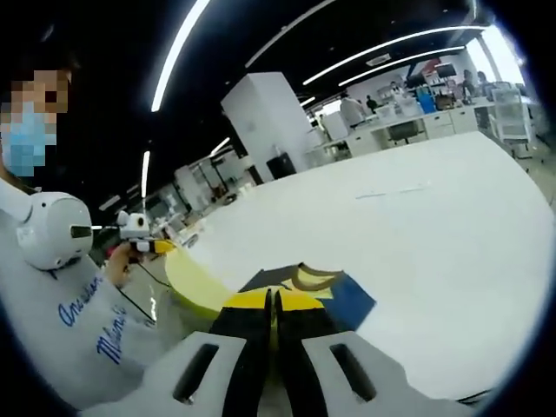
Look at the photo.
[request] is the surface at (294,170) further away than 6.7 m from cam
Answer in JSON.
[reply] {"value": false}
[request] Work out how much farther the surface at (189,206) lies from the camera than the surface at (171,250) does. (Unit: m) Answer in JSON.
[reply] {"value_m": 5.67}
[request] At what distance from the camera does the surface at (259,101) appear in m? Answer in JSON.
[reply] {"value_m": 2.87}
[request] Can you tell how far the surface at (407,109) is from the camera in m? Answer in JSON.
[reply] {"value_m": 1.63}
